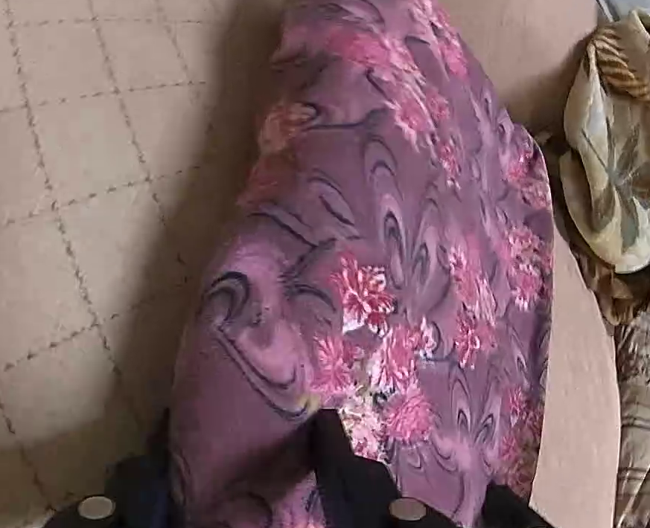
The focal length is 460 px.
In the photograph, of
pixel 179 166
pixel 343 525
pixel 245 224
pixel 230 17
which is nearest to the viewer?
pixel 343 525

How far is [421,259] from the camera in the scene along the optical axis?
15.4 cm

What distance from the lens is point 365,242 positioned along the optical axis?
0.426ft

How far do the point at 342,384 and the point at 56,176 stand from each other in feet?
0.329

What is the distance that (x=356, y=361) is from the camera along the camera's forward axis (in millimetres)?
119

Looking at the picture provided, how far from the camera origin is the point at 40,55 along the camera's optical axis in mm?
120

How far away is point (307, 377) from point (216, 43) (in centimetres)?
15.0

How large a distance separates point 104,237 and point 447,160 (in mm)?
138

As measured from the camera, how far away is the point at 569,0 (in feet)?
1.448

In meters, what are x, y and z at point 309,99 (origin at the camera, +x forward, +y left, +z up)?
(0.144, 0.004, 0.054)

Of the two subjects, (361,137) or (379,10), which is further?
(379,10)

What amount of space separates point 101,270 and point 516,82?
21.69 inches

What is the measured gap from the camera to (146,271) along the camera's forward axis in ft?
0.422

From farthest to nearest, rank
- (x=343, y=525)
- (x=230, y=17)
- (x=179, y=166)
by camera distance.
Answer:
(x=230, y=17) > (x=179, y=166) > (x=343, y=525)

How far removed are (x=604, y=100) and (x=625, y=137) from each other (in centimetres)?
5.1

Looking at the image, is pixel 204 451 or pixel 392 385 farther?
pixel 392 385

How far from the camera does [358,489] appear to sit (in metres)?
0.078

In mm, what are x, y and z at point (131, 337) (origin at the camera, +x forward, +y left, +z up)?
(119, 54, -21)

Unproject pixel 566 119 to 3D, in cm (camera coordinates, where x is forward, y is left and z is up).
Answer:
(49.5, -30.7, 18.2)

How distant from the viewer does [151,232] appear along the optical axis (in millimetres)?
133

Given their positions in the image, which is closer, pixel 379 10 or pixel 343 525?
pixel 343 525

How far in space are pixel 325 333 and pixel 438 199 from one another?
85 millimetres

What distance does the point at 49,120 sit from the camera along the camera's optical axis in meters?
0.118
